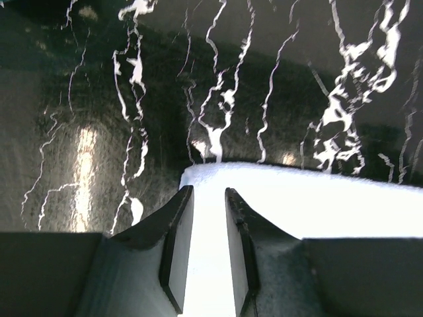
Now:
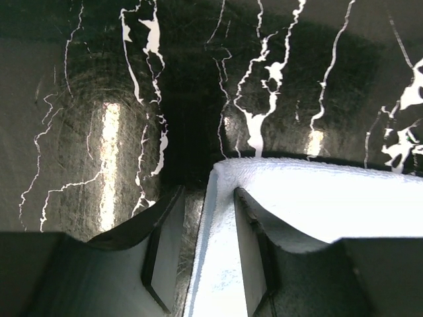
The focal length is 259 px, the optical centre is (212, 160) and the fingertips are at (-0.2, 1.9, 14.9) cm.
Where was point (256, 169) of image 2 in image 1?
[218, 170]
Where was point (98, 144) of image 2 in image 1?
[92, 152]
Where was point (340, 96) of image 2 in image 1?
[278, 115]
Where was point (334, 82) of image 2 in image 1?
[273, 105]
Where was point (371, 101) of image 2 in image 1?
[301, 119]
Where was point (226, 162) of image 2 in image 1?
[194, 167]
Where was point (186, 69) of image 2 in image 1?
[162, 94]
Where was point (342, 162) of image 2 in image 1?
[283, 165]
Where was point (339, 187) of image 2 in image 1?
[282, 185]
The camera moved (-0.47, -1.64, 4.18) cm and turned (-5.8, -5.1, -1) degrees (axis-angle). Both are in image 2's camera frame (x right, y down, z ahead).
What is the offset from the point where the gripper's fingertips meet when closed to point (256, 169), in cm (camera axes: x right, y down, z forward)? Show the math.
Same point in image 1: (218, 170)
Lens distortion: small
With the camera's turn undone = (218, 170) rotated by (5.8, 5.1, 1) degrees = (241, 144)
Disparity in y = 144 - 169 = -25 px
Pixels from centre = 144 - 160 = -16 px
Depth = (focal length × move down - pixels from centre × move ahead) / disparity = (259 × (-1.64) - (-16) × 4.18) / (-25) = (-424.76 - (-66.88)) / (-25) = -357.88 / (-25) = 14.3 cm
Right of the camera = (x - centre x) × depth / focal length = (256 - 212) × 14.3 / 259 = 2.4 cm
Down from the camera = (y - centre y) × depth / focal length = (169 - 160) × 14.3 / 259 = 0.5 cm
From the fingertips = (right, down, depth) - fingertips = (2.4, 0.5, 14.3) - (-0.2, 1.9, 14.9) = (2.6, -1.4, -0.6) cm
Would closing now pinch that exact spot? maybe
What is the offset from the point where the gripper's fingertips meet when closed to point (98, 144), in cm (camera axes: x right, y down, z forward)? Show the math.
Same point in image 1: (92, 152)
Lens distortion: small
With the camera's turn undone = (92, 152) rotated by (5.8, 5.1, 1) degrees = (118, 124)
Disparity in x = 118 - 98 = 20 px
Pixels from centre = 118 - 212 = -94 px
Depth = (focal length × move right - pixels from centre × move ahead) / disparity = (259 × (-0.47) - (-94) × 4.18) / 20 = (-121.73 - (-392.92)) / 20 = 271.19 / 20 = 13.6 cm
Right of the camera = (x - centre x) × depth / focal length = (98 - 212) × 13.6 / 259 = -6.0 cm
Down from the camera = (y - centre y) × depth / focal length = (144 - 160) × 13.6 / 259 = -0.8 cm
From the fingertips = (right, down, depth) - fingertips = (-6.0, -0.8, 13.6) - (-0.2, 1.9, 14.9) = (-5.8, -2.7, -1.3) cm
Would closing now pinch that exact spot? no
